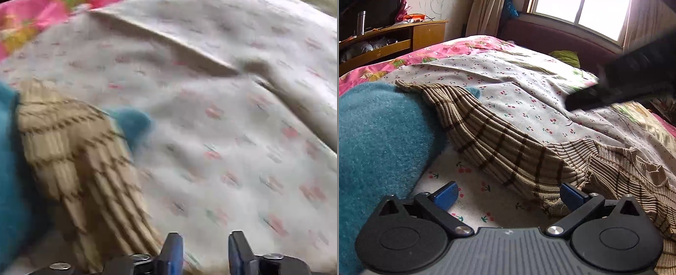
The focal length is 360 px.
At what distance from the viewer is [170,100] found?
357 mm

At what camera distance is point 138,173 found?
302 millimetres

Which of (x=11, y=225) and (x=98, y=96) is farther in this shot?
(x=98, y=96)

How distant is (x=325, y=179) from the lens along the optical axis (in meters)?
0.282

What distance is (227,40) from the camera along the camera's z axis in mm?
409

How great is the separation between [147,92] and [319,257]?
236 mm

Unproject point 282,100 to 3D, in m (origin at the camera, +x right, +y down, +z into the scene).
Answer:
(0.108, -0.036, 0.334)

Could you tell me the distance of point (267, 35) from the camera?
399 mm

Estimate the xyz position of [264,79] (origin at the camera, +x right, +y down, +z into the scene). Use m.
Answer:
(0.094, -0.058, 0.349)

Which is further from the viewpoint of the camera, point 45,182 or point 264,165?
point 264,165

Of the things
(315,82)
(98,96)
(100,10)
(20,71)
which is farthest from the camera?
(100,10)

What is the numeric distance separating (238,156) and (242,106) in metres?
0.055

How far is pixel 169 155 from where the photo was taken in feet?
1.012

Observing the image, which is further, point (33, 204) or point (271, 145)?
point (271, 145)

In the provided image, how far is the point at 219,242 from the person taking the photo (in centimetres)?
25.3

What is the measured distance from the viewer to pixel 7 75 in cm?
46.2

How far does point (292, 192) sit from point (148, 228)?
0.400 feet

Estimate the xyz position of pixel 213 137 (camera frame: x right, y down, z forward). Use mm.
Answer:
(39, 0, 315)

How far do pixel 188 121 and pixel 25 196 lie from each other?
15.7 centimetres

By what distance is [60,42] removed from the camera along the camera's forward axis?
497mm

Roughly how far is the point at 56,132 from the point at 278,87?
0.684 ft

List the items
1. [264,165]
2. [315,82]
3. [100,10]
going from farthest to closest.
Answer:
[100,10] → [315,82] → [264,165]

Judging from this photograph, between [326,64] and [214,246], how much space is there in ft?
0.780
